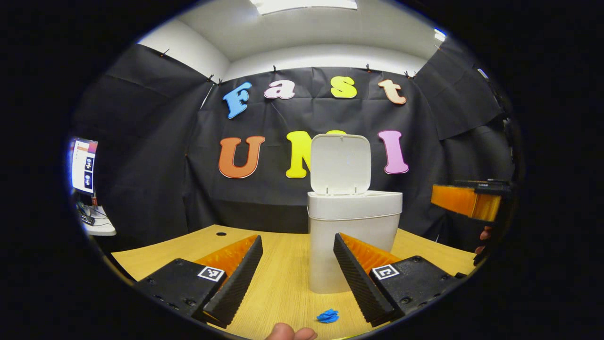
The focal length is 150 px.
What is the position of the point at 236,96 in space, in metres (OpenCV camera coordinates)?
(-0.463, -0.644, 0.898)

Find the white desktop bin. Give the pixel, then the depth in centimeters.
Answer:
[355, 233], 22.6 centimeters

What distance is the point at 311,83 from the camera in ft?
2.83

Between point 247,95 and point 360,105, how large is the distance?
0.78 m

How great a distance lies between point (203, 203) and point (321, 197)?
2.817ft

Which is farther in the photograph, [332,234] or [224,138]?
[224,138]

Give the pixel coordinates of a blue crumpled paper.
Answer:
(327, 315)

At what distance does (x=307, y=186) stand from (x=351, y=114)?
573 mm

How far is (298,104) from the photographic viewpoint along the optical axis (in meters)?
0.85

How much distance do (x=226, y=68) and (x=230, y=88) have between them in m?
0.62

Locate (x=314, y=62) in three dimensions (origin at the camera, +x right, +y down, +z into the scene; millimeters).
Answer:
(129, -1147, 1013)

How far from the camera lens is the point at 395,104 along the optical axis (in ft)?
2.54

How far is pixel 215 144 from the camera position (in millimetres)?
837

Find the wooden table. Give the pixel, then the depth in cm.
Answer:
(282, 283), 29.7 cm

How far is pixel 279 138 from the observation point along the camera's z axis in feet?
2.73

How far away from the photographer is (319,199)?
23.7 centimetres

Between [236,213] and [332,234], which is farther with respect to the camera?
[236,213]

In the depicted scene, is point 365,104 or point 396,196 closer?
point 396,196

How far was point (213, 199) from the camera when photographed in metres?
0.79

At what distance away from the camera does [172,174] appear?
0.67 m
